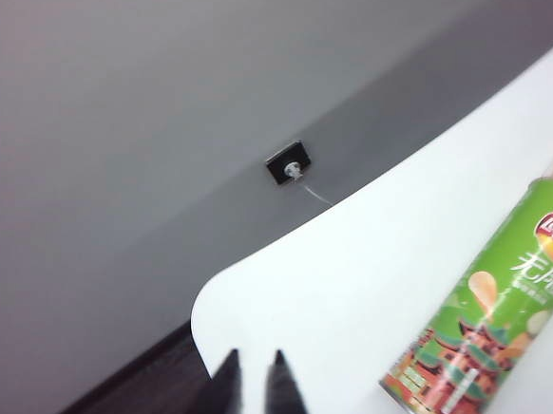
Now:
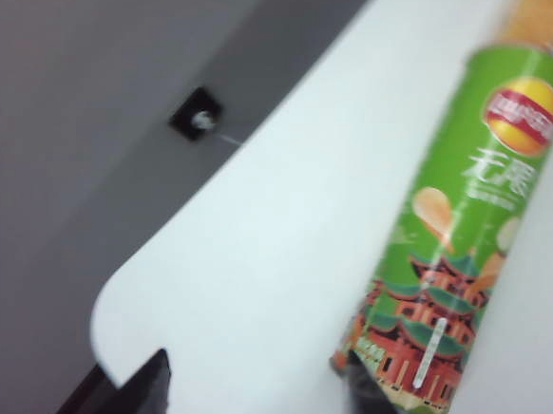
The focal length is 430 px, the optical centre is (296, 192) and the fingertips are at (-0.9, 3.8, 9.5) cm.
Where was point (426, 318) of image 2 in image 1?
[462, 365]
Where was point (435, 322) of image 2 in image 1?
[468, 370]
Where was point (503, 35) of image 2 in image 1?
out of view
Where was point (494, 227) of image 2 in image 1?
[527, 313]
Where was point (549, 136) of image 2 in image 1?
out of view
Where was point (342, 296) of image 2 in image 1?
[398, 337]
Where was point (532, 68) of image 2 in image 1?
out of view
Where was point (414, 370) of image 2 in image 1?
[445, 401]
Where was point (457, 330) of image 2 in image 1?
[483, 382]
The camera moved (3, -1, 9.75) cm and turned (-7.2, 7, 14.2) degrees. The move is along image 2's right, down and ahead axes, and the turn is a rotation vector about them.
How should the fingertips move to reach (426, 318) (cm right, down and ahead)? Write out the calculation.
Match in image 1: (462, 365)
Lens distortion: small
With the camera's turn undone = (462, 365) rotated by (7.2, -7, -14.2) degrees = (428, 264)
Shift in y = 264 - 318 = -54 px
Pixels from centre = 264 - 192 = 72 px
Depth = (focal length × move down - pixels from centre × move ahead) / shift = (430 × (-1) - 72 × 9.75) / (-54) = (-430 - 702) / (-54) = -1132 / (-54) = 21.0 cm
Right of the camera = (x - centre x) × depth / focal length = (426 - 296) × 21.0 / 430 = 6.3 cm
Down from the camera = (y - centre y) × depth / focal length = (318 - 192) × 21.0 / 430 = 6.2 cm
From the fingertips = (right, down, depth) - fingertips = (6.3, 6.2, 21.0) - (-0.9, 3.8, 9.5) = (7.2, 2.4, 11.5) cm
Between the fingers? no
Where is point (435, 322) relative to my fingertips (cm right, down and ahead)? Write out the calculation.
Match in image 1: (468, 370)
Lens distortion: small
With the camera's turn undone = (468, 370) rotated by (7.2, -7, -14.2) degrees = (434, 267)
Shift in y = 267 - 322 = -55 px
Pixels from centre = 267 - 192 = 75 px
Depth = (focal length × move down - pixels from centre × move ahead) / shift = (430 × (-1) - 75 × 9.75) / (-55) = (-430 - 731.25) / (-55) = -1161.25 / (-55) = 21.1 cm
Right of the camera = (x - centre x) × depth / focal length = (435 - 296) × 21.1 / 430 = 6.8 cm
Down from the camera = (y - centre y) × depth / focal length = (322 - 192) × 21.1 / 430 = 6.4 cm
From the fingertips = (right, down, depth) - fingertips = (6.8, 6.4, 21.1) - (-0.9, 3.8, 9.5) = (7.7, 2.6, 11.6) cm
Between the fingers? no
